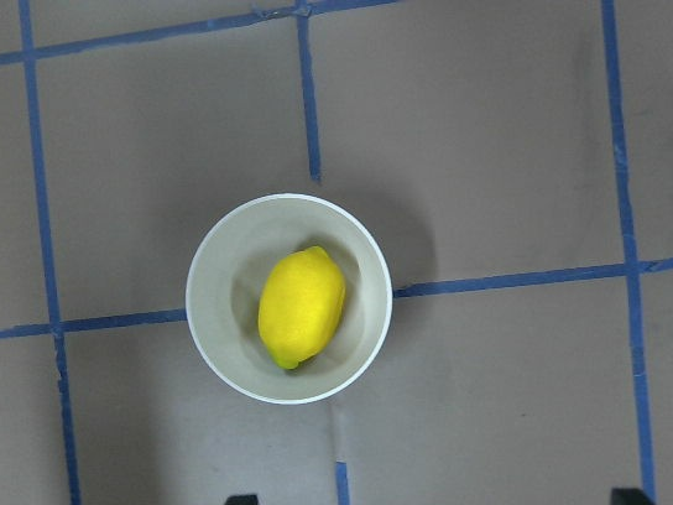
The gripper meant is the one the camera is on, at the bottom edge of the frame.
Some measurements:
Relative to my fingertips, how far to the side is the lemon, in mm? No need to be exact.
left: 76
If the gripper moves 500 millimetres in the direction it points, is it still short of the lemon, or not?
no
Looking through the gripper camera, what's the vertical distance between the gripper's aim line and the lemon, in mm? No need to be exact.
up: 26
